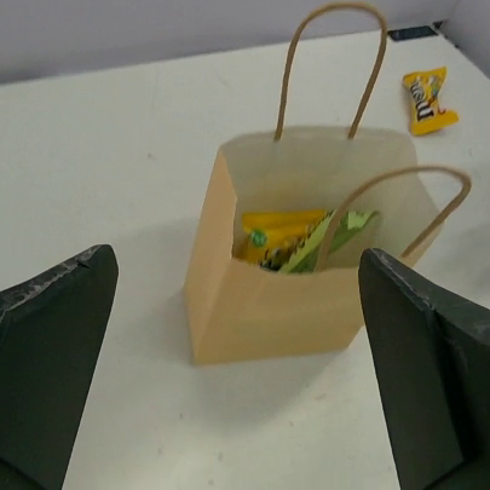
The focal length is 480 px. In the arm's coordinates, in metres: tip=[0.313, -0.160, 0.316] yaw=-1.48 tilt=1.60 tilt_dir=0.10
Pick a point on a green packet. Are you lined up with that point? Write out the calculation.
Green packet: at (344, 230)
Going straight down, the gripper lands at: (177, 468)
Error right in the picture ≈ 0.099 m
Error up in the picture ≈ 0.133 m
Picture right, in the arm's axes = (cos(yaw), sin(yaw)) = (cos(-1.48), sin(-1.48)) = (0.091, -0.996)
Picture up, in the arm's axes = (-sin(yaw), cos(yaw)) = (0.996, 0.091)
Move = error right × picture right + error up × picture up = 0.099 × (0.091, -0.996) + 0.133 × (0.996, 0.091) = (0.141, -0.087) m
New position = tip + move = (0.313, -0.160) + (0.141, -0.087) = (0.454, -0.247) m
Length of the move = √(0.141² + (-0.087)²) = 0.166 m
Lined up (within 0.02 m)? 0.166 ≥ 0.02, so no
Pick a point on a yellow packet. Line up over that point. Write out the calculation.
Yellow packet: at (278, 232)
Going straight down, the gripper lands at: (177, 468)
Error right in the picture ≈ 0.054 m
Error up in the picture ≈ 0.138 m
Picture right, in the arm's axes = (cos(yaw), sin(yaw)) = (cos(-1.48), sin(-1.48)) = (0.091, -0.996)
Picture up, in the arm's axes = (-sin(yaw), cos(yaw)) = (0.996, 0.091)
Move = error right × picture right + error up × picture up = 0.054 × (0.091, -0.996) + 0.138 × (0.996, 0.091) = (0.142, -0.041) m
New position = tip + move = (0.313, -0.160) + (0.142, -0.041) = (0.455, -0.201) m
Length of the move = √(0.142² + (-0.041)²) = 0.148 m
Lined up before the move (within 0.02 m)? 0.148 ≥ 0.02, so no
